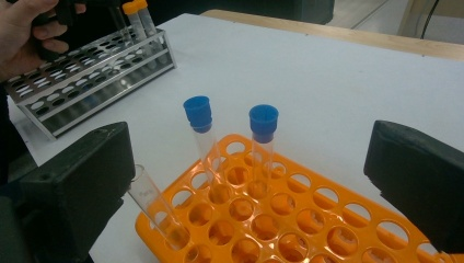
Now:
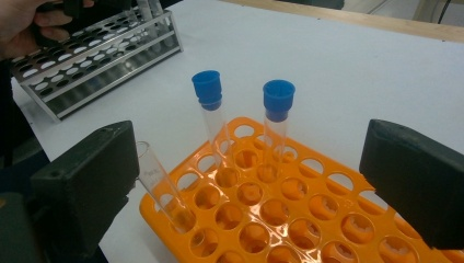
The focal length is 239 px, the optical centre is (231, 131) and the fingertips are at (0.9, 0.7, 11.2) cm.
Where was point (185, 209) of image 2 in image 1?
[179, 226]
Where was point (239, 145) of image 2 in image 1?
[230, 161]
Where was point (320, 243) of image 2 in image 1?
[307, 256]
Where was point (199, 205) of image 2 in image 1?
[193, 221]
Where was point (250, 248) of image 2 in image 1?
[242, 262]
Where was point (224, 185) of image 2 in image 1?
[217, 202]
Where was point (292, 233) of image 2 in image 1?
[282, 247]
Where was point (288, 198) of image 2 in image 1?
[277, 213]
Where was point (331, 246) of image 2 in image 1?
[319, 258]
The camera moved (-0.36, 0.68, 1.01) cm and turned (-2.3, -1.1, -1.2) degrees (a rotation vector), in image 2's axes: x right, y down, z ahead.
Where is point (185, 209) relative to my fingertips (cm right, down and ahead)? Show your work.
Same point in image 1: (179, 226)
Lens distortion: small
Without the rotation = (179, 226) rotated by (2.3, 1.1, 1.2) degrees = (183, 214)
Shift in y = 214 - 209 = 5 px, too small to triangulate
Depth: about 15.9 cm
Right of the camera = (x - centre x) * depth / focal length = (185 - 231) * 15.9 / 239 = -3.1 cm
Down from the camera = (y - centre y) * depth / focal length = (209 - 131) * 15.9 / 239 = 5.2 cm
From the fingertips = (right, down, depth) - fingertips = (-3.1, 5.2, 15.9) - (0.9, 0.7, 11.2) = (-4.0, 4.5, 4.7) cm
Between the fingers? no
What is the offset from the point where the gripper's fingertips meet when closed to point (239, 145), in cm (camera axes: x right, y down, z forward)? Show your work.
Same point in image 1: (230, 161)
Lens distortion: small
Without the rotation = (230, 161) rotated by (2.3, 1.1, 1.2) degrees = (234, 151)
Shift in y = 151 - 145 = 6 px, too small to triangulate
Depth: about 20.4 cm
Right of the camera = (x - centre x) * depth / focal length = (239 - 231) * 20.4 / 239 = 0.7 cm
Down from the camera = (y - centre y) * depth / focal length = (145 - 131) * 20.4 / 239 = 1.2 cm
From the fingertips = (right, down, depth) - fingertips = (0.7, 1.2, 20.4) - (0.9, 0.7, 11.2) = (-0.2, 0.5, 9.2) cm
Between the fingers? no
